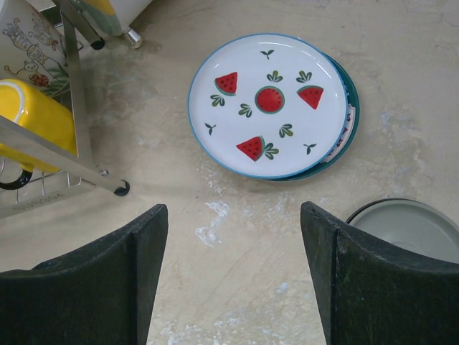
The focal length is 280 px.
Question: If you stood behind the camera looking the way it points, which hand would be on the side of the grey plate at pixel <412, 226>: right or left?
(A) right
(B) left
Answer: A

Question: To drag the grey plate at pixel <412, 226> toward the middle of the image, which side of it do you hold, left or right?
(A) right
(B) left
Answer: B

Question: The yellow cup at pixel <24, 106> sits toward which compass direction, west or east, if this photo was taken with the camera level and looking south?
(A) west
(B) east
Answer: B

